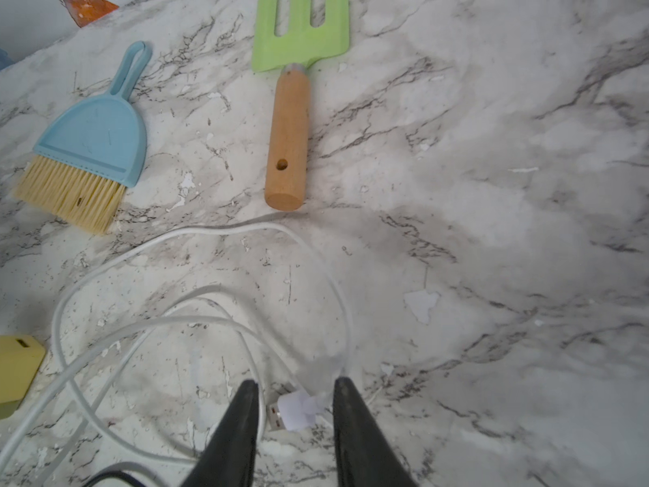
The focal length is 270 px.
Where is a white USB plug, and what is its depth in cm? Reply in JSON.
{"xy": [294, 412], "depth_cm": 13.3}
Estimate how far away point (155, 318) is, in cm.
17.5
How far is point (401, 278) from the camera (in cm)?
14.0
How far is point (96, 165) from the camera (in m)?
0.213
